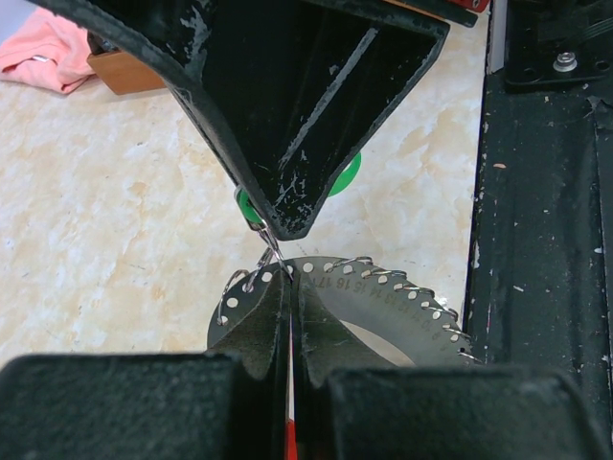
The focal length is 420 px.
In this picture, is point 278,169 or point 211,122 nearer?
point 211,122

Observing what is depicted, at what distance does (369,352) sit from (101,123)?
1.474 ft

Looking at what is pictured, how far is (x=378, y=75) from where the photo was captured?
111 mm

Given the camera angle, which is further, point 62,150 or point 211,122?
point 62,150

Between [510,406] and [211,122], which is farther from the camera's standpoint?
[211,122]

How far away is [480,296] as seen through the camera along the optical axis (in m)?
0.229

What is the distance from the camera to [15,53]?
1.798 feet

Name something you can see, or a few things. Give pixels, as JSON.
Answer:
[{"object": "thin perforated keyring", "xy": [378, 297]}]

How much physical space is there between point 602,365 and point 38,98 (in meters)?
0.625

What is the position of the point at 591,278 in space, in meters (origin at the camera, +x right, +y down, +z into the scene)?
(0.145, 0.025, 0.214)

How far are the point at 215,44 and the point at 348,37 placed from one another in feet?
0.097

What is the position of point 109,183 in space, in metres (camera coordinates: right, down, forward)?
(-0.186, -0.044, 0.383)

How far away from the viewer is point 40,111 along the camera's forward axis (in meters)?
0.498

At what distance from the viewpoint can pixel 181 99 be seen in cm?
8.8

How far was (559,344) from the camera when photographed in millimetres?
205

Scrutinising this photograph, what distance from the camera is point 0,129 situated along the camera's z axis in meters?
0.510

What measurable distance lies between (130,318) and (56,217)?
160 millimetres

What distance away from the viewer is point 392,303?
18.3 centimetres
